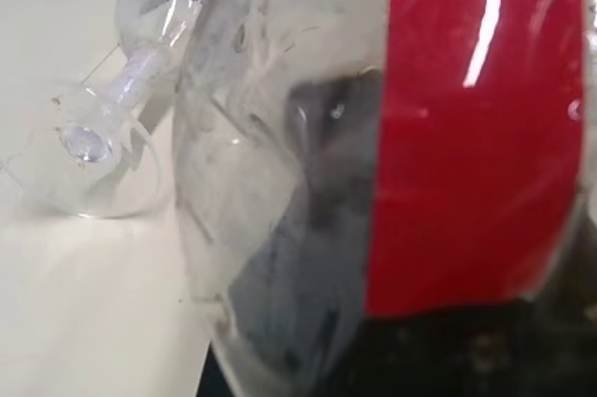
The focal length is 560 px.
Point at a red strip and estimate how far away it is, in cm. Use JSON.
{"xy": [483, 127], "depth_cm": 5.2}
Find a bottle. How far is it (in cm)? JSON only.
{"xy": [455, 165], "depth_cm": 5.3}
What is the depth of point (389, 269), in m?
0.054
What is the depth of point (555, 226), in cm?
5.6
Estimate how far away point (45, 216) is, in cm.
25.5
